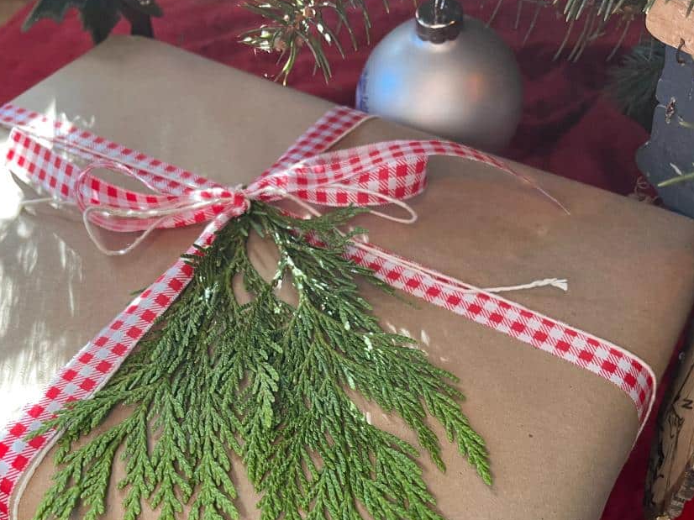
Q: How wide does the hand have to open to take the silver ornament @ (445, 77) in mm?
A: 71 mm
Q: the depth at the silver ornament @ (445, 77) in mm?
A: 571 mm
